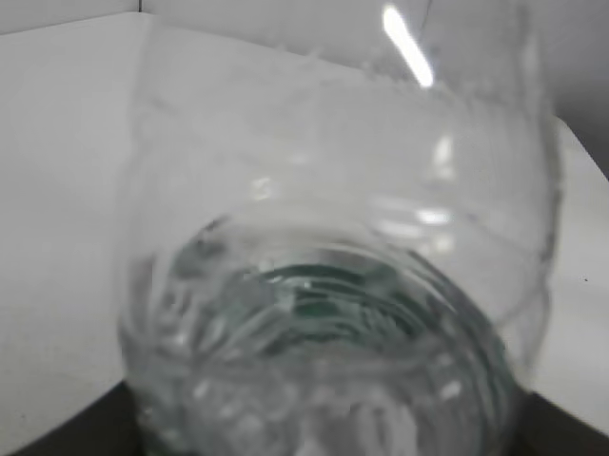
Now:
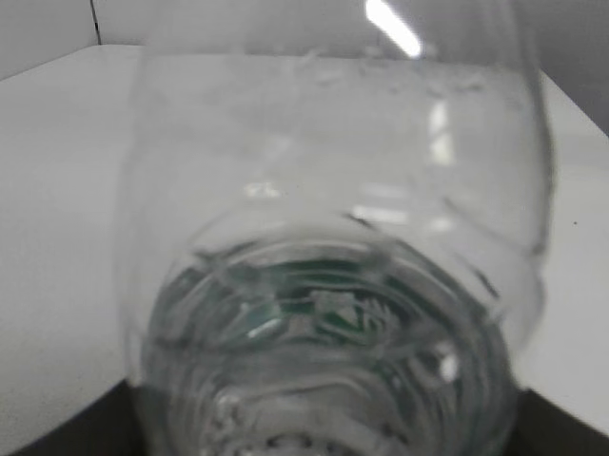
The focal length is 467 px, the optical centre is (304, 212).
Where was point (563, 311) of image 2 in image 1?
[560, 361]
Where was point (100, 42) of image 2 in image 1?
[140, 9]
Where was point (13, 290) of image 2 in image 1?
[28, 238]
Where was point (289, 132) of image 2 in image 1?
[315, 135]
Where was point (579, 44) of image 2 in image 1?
[605, 105]
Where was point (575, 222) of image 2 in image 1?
[581, 278]
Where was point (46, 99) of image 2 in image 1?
[80, 55]
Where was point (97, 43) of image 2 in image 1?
[137, 9]
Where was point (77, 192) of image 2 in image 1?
[101, 153]
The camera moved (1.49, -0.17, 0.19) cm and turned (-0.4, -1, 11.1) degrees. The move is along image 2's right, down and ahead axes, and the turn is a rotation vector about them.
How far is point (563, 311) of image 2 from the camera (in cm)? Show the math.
Same point in image 1: (560, 361)
Lens distortion: small
Corrected for the turn = (560, 361) rotated by (0.4, 1, -11.1) degrees = (594, 306)
Parallax in x = 594 - 563 = 31 px
Pixels from centre = 594 - 304 = 290 px
Depth = (focal length × move right - pixels from centre × move ahead) / parallax = (467 × 1.49 - 290 × 0.19) / 31 = (695.83 - 55.1) / 31 = 640.73 / 31 = 20.7 cm
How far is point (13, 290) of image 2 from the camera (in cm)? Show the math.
Same point in image 1: (28, 238)
Lens distortion: small
Corrected for the turn = (28, 238) rotated by (0.4, 1, -11.1) degrees = (49, 286)
Parallax in x = 49 - 13 = 36 px
Pixels from centre = 49 - 304 = -255 px
Depth = (focal length × move right - pixels from centre × move ahead) / parallax = (467 × 1.49 - (-255) × 0.19) / 36 = (695.83 - (-48.45)) / 36 = 744.28 / 36 = 20.7 cm
